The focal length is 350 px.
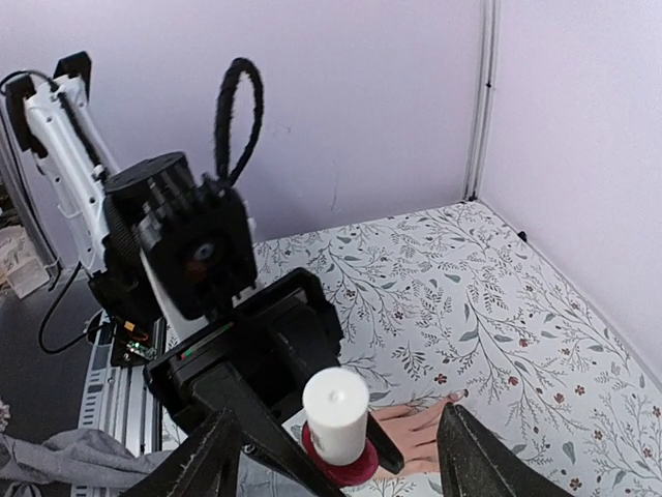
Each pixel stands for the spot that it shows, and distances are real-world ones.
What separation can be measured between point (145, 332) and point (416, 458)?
1.409ft

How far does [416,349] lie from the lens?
18.92 inches

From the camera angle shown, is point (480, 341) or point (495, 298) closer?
point (480, 341)

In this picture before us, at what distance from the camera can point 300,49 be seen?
0.565 meters

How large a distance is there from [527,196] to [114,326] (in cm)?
84.2

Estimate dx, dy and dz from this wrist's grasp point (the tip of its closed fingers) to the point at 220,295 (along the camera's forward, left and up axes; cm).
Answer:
(3.6, 4.4, 3.4)

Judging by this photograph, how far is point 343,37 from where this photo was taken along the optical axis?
0.571 meters

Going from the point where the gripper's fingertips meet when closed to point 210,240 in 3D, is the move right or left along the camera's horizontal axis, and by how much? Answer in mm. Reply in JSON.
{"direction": "left", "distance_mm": 41}

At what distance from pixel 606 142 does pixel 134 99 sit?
81.1 centimetres

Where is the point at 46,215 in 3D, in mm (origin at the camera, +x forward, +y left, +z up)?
(577, 609, 66)

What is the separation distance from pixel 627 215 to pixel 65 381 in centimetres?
94.2

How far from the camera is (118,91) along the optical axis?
20.03 inches

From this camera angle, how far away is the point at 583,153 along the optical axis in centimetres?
49.1

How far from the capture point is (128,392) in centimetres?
42.4

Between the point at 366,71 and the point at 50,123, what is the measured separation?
54.8 centimetres

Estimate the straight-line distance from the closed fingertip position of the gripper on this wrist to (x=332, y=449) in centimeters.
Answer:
0.7

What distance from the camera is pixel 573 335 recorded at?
46.2cm

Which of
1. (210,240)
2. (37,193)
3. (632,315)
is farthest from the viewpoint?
(37,193)

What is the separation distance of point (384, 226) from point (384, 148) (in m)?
0.166

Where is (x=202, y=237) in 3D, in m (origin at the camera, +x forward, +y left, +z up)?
(0.106, 0.041, 0.003)

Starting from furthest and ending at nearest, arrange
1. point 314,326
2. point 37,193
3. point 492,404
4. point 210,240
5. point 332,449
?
point 37,193 → point 492,404 → point 314,326 → point 210,240 → point 332,449

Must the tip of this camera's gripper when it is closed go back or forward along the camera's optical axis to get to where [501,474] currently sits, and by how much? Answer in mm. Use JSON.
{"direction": "back", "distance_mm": 38}

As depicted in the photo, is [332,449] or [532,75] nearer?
[332,449]

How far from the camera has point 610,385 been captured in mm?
379

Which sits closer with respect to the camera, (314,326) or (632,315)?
(314,326)

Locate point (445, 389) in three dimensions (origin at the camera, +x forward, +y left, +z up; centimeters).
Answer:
(42.3, -14.9, -18.8)

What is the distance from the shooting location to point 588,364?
416 millimetres
